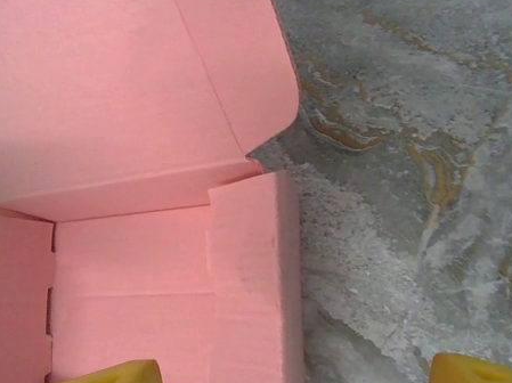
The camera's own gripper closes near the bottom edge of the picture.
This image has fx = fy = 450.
1. How far do I shift left or right to line up with the box at (108, 73) in millimetres?
Maybe 58 millimeters to the left.
2. how much further forward from the gripper tips to the box at (108, 73)
Give it in millimetres.
About 75 millimeters, forward only.
